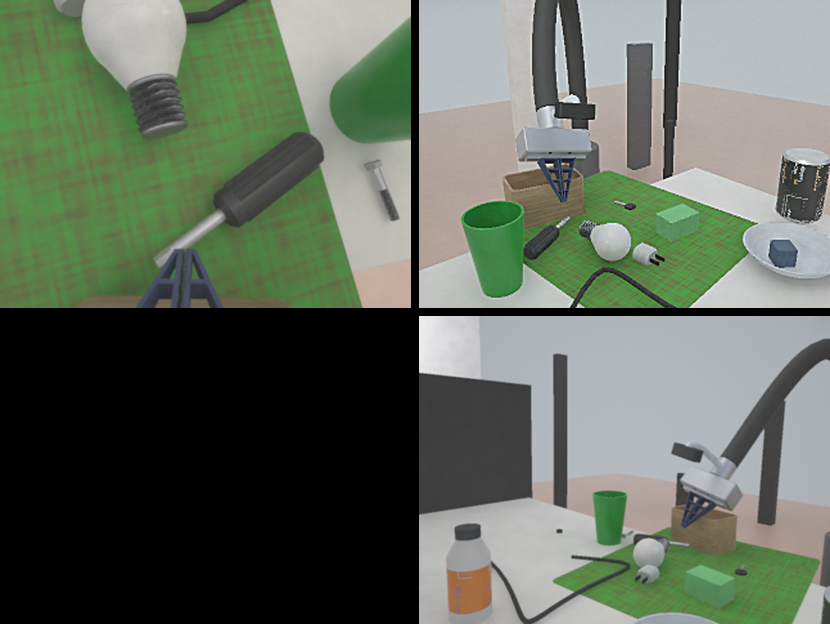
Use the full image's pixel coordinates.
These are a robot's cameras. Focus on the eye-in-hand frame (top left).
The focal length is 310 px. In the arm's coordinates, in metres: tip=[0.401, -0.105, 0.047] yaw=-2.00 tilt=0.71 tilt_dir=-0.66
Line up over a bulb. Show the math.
Bulb: pixel (141, 56)
Going straight down, the gripper lands at: (177, 242)
Offset right in the picture ≈ -0.020 m
Offset up in the picture ≈ 0.088 m
Picture right, in the arm's axes = (cos(yaw), sin(yaw)) = (cos(-2.00), sin(-2.00)) = (-0.416, -0.909)
Picture up, in the arm's axes = (-sin(yaw), cos(yaw)) = (0.909, -0.416)
Move = offset right * picture right + offset up * picture up = -0.020 * (-0.416, -0.909) + 0.088 * (0.909, -0.416) = (0.088, -0.018) m
Target = tip + move = (0.401, -0.105) + (0.088, -0.018) = (0.489, -0.123) m
Length of the move = sqrt(0.088^2 + (-0.018)^2) = 0.090 m
Lined up before moving (within 0.02 m)? 0.090 >= 0.02, so no
